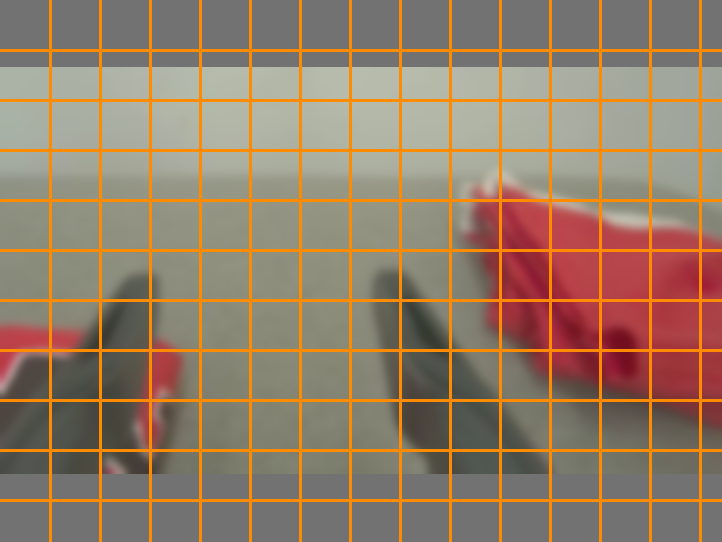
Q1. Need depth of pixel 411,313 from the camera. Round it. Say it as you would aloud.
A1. four inches

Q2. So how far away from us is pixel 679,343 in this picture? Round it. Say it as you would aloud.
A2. nine inches

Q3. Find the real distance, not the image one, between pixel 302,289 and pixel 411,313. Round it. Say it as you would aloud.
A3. eight inches

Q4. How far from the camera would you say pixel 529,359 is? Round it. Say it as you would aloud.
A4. eleven inches

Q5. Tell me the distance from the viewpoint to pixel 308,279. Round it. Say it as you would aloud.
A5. twelve inches

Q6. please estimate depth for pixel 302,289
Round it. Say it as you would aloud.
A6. twelve inches

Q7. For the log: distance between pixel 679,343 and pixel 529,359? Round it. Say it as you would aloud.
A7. three inches

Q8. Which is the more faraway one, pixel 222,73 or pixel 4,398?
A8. pixel 222,73

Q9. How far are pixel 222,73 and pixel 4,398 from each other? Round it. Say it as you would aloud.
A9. eighteen inches

